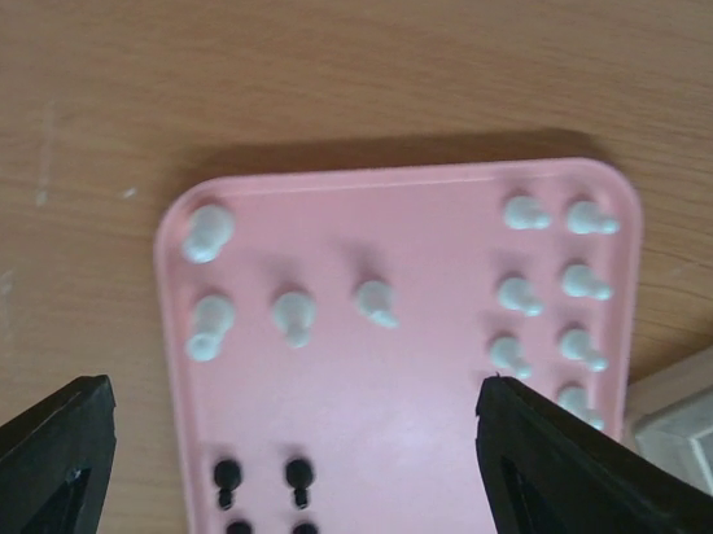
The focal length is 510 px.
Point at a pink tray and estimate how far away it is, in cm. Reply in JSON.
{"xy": [374, 403], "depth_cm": 25.7}
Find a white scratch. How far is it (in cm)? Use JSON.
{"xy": [48, 118], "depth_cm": 22.2}
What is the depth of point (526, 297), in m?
0.235
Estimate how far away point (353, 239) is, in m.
0.238
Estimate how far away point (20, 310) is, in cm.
24.1
